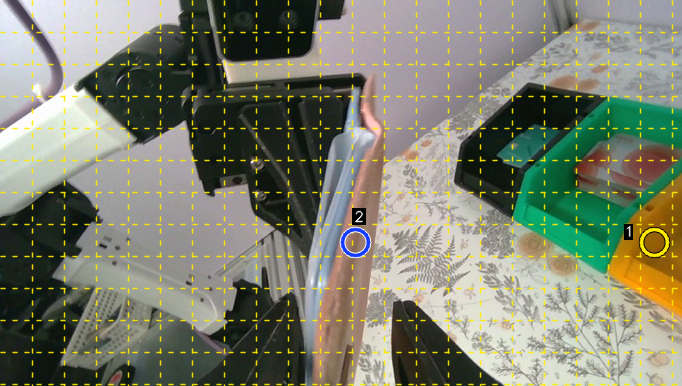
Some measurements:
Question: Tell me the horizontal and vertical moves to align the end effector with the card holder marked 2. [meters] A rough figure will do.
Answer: 0.00 to the right / 0.02 up

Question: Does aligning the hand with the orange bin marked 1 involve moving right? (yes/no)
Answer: Yes.

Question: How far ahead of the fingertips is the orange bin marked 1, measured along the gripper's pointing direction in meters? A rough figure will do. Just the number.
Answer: 0.22

